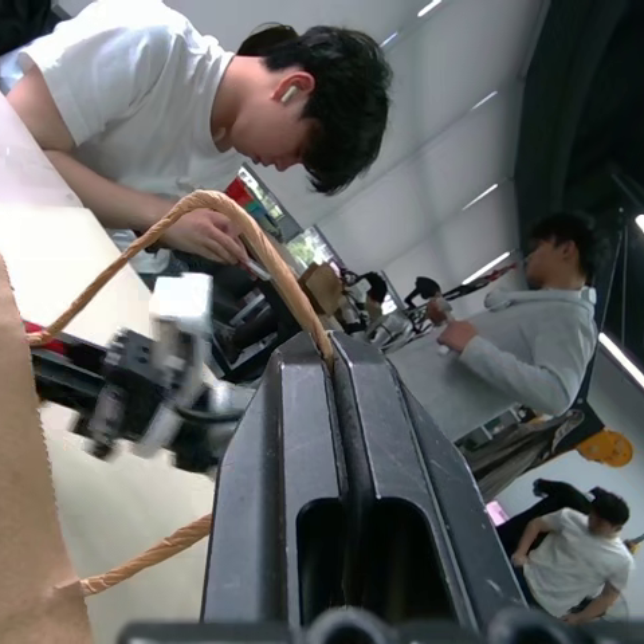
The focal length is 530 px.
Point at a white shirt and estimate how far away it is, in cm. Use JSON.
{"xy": [133, 74], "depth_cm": 75.8}
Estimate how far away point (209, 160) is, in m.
0.93
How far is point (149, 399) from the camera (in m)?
0.25
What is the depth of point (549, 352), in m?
1.32
